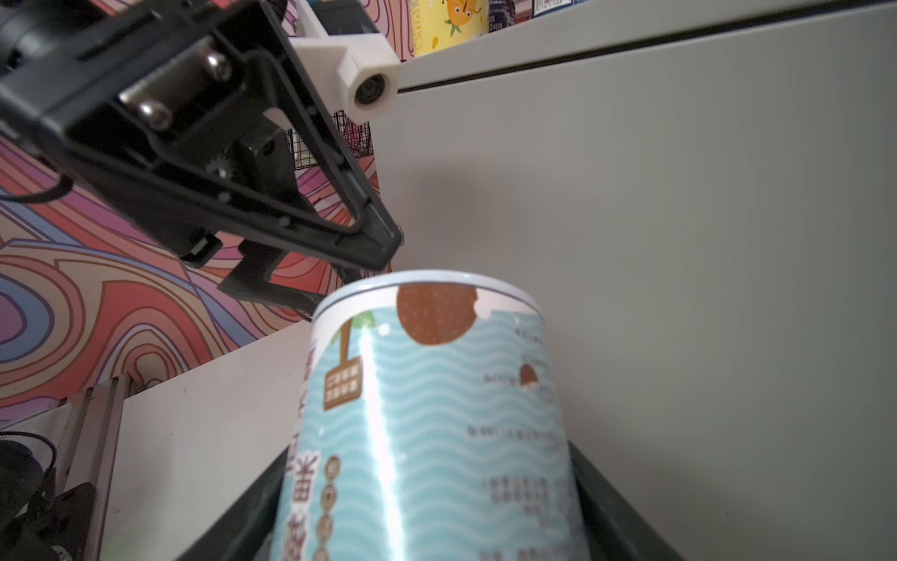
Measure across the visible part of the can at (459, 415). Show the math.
Real size: about 6.1 cm
Edge pixels: (299, 415), (560, 415)
Apparent size = 560 - 299 = 261 px
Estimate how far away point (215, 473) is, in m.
0.348
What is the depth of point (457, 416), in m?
0.062
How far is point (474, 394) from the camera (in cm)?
6.4
